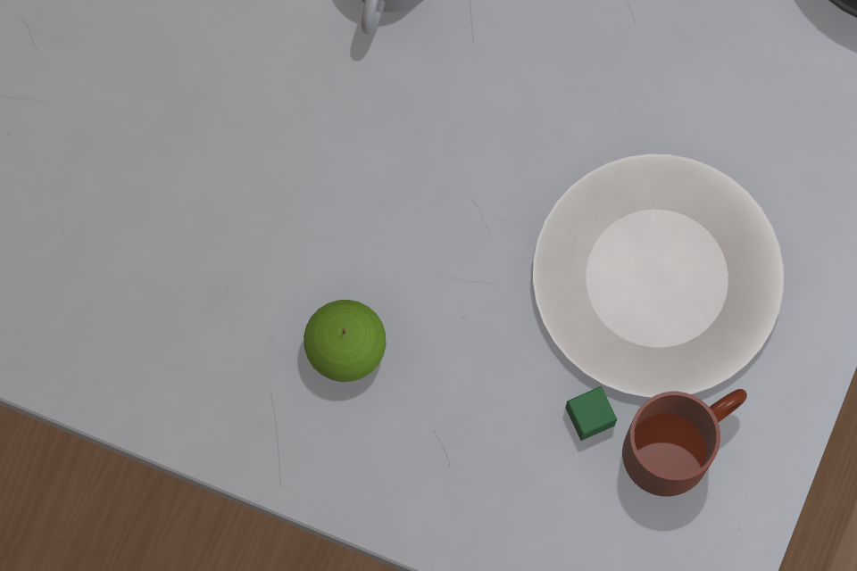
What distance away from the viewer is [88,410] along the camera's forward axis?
2088 millimetres

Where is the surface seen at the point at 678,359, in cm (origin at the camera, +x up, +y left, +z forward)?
(-5.9, -19.7, 209.1)

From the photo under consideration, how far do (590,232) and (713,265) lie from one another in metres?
0.101

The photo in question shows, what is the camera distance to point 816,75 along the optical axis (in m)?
2.157

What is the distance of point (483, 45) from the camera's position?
2.161m

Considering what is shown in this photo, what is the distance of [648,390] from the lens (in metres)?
2.079

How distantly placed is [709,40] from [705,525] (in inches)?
15.66

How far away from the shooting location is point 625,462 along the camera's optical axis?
2.069 metres

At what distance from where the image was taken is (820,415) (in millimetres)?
2091

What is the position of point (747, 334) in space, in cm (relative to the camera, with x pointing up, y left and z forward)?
(-3.8, -25.1, 209.3)

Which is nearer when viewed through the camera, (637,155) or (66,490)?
(637,155)

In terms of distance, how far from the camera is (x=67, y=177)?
213.3 cm

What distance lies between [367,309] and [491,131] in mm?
191

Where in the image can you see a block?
[591, 413]

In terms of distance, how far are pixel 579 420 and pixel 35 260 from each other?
452mm

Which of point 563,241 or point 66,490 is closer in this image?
point 563,241

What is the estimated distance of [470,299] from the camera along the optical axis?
6.927 feet
